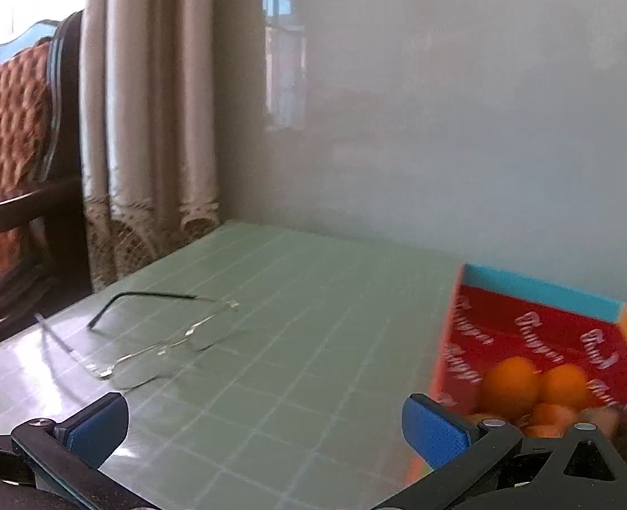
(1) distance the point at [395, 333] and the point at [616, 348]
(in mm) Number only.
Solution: 211
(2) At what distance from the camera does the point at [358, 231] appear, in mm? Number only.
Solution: 611
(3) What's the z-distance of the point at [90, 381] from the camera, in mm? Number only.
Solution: 254
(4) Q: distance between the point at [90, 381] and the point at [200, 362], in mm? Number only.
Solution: 82
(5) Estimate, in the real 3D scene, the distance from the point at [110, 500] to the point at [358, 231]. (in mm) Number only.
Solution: 568
